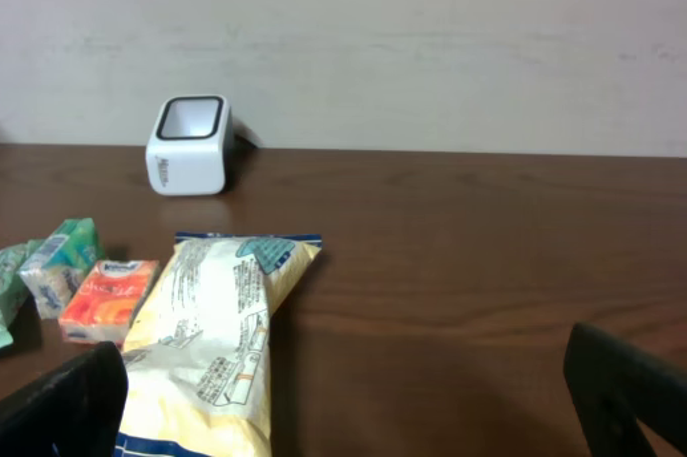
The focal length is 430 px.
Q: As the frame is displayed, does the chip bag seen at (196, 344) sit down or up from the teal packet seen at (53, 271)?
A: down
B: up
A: A
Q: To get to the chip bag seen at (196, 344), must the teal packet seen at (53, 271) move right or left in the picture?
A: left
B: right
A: B
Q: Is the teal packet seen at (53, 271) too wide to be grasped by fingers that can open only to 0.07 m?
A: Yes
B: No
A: B
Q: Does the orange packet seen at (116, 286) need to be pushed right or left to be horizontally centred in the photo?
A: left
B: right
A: B
